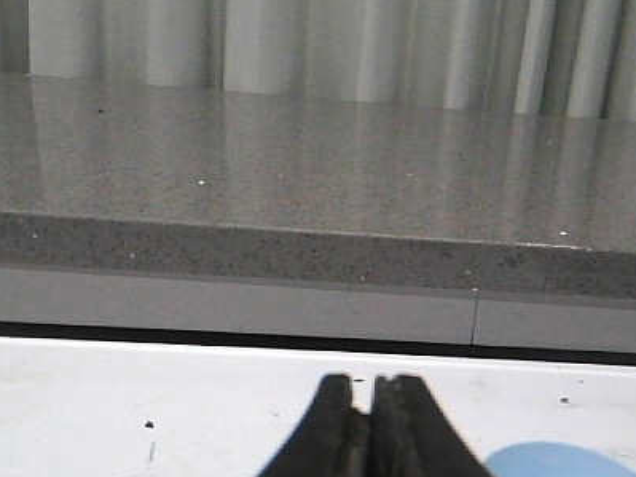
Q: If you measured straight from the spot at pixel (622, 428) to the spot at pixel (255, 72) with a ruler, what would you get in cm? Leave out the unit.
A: 78.8
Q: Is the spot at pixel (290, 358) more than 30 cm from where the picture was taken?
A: yes
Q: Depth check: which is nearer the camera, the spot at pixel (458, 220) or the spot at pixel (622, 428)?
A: spot at pixel (622, 428)
